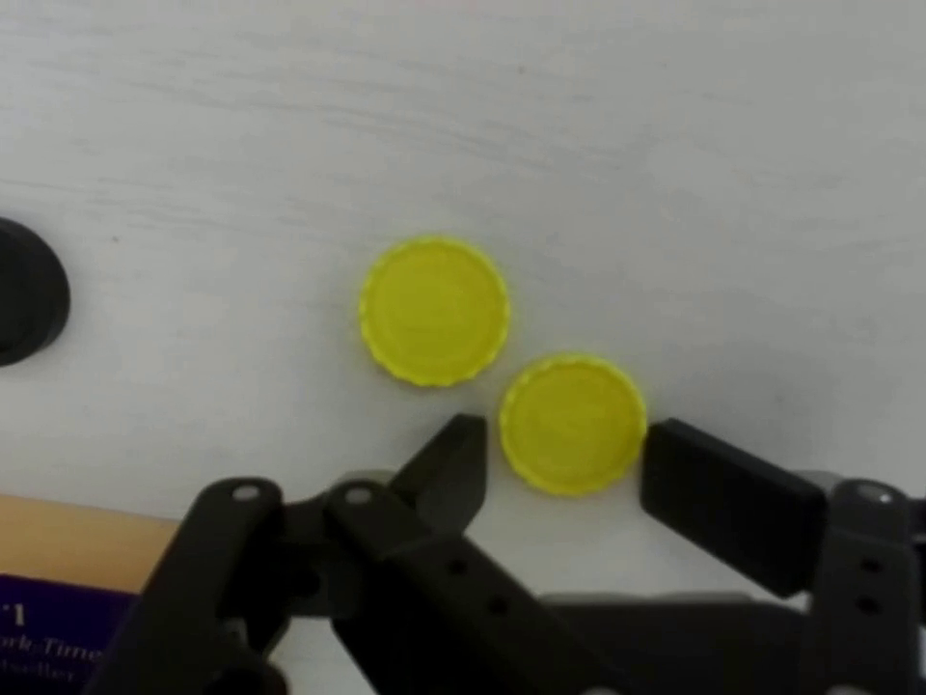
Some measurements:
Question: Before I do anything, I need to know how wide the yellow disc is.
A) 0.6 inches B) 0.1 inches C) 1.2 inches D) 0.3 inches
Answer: C)

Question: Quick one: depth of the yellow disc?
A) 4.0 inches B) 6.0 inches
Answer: B)

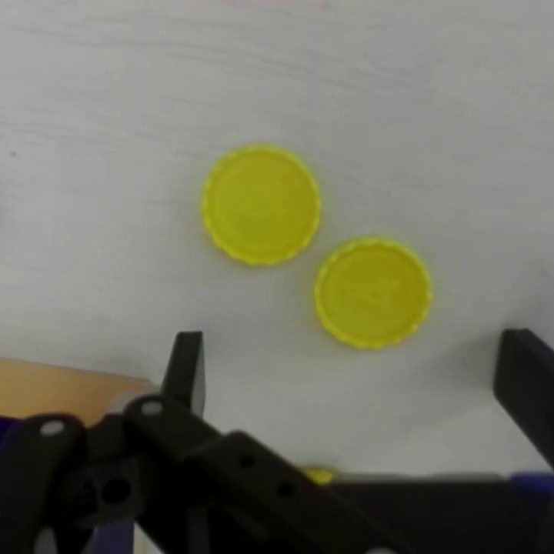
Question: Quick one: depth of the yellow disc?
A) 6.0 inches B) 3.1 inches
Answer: A)

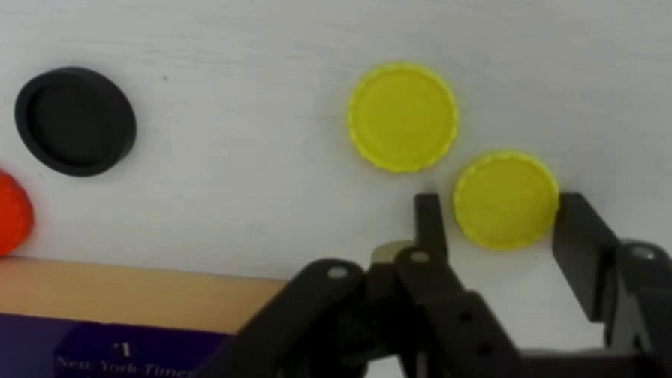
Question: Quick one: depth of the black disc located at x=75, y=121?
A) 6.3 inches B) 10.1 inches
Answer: A)

